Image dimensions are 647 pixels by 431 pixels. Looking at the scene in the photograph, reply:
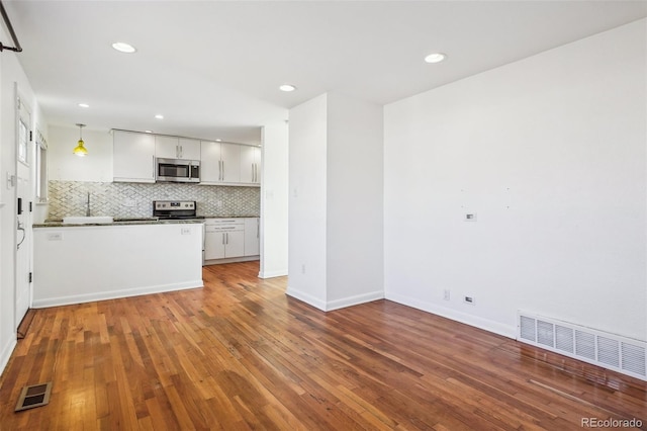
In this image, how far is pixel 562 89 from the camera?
2.68 meters

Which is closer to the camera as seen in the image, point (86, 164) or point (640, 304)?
point (640, 304)

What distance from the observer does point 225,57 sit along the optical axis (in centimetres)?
288

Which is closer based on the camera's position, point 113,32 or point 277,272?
point 113,32

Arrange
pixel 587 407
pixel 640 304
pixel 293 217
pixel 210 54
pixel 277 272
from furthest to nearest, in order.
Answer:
pixel 277 272
pixel 293 217
pixel 210 54
pixel 640 304
pixel 587 407

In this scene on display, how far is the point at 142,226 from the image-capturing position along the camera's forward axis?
4418 mm

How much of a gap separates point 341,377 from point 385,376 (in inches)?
12.0

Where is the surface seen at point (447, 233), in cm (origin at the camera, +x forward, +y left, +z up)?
(352, -129, -18)

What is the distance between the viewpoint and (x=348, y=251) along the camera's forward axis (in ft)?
12.9

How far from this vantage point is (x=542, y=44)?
263cm

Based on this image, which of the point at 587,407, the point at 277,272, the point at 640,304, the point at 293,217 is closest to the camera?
the point at 587,407

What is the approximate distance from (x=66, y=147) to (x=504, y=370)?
274 inches

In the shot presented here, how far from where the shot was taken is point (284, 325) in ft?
10.9

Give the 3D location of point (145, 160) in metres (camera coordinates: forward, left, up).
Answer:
(6.04, 3.20, 0.99)

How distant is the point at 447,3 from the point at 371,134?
6.75 feet

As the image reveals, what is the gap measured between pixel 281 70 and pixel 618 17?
2.54 meters

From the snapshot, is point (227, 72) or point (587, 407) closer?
point (587, 407)

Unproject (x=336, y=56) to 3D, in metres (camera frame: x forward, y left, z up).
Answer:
(2.86, -0.11, 1.35)

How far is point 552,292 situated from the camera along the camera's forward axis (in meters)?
2.74

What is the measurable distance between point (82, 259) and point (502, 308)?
15.2 feet

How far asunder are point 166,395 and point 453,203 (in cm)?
295

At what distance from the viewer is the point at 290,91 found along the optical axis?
147 inches

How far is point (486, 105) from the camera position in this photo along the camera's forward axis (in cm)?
318
